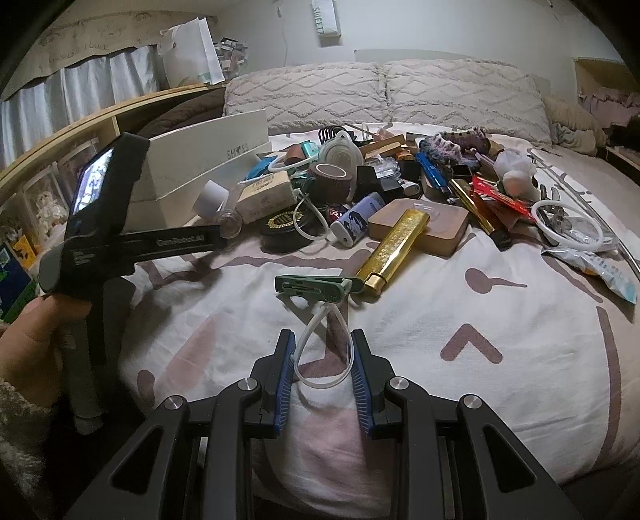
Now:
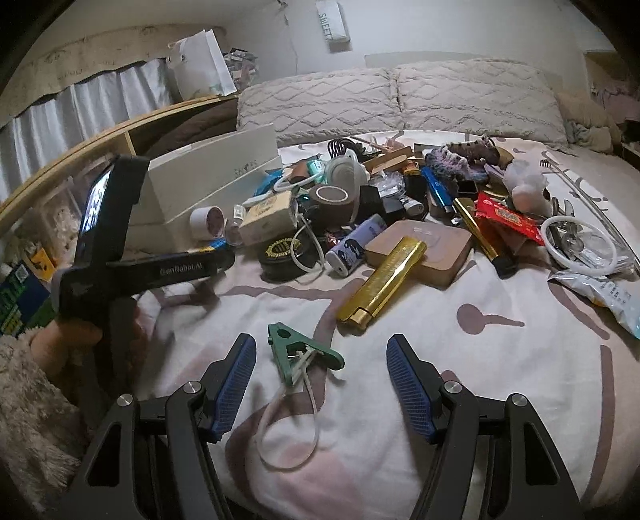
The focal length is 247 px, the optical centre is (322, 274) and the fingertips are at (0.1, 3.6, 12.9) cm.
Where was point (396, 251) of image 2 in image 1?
[401, 222]
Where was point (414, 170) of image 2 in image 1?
[408, 155]
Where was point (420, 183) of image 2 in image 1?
[414, 168]
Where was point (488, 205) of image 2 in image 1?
[483, 187]
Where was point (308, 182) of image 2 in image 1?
[302, 164]
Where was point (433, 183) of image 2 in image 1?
[428, 167]
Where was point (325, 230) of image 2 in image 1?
[326, 204]
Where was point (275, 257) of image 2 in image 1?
[278, 227]
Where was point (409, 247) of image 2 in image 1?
[413, 217]
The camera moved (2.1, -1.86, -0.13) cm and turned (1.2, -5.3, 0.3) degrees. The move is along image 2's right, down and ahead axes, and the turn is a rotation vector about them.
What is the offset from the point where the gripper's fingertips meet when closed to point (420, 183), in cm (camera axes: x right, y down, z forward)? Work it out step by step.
Match in image 1: (414, 168)
Lens distortion: too large to triangulate
Estimated depth ≈ 25.3 cm
Right of the camera ≈ 11.2 cm
Down from the camera ≈ -10.4 cm
Offset = (right, down, depth) - fingertips = (11.2, -10.4, 25.3) - (0.1, 3.6, 12.9) = (11.1, -14.0, 12.4) cm
If I closed now, would that point be between the fingertips? no
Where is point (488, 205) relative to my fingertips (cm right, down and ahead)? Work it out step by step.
Match in image 1: (483, 187)
Lens distortion: too large to triangulate
Estimated depth ≈ 16.7 cm
Right of the camera ≈ 13.9 cm
Down from the camera ≈ -5.8 cm
Offset = (right, down, depth) - fingertips = (13.9, -5.8, 16.7) - (0.1, 3.6, 12.9) = (13.8, -9.4, 3.8) cm
If I closed now, would that point be between the fingertips? no
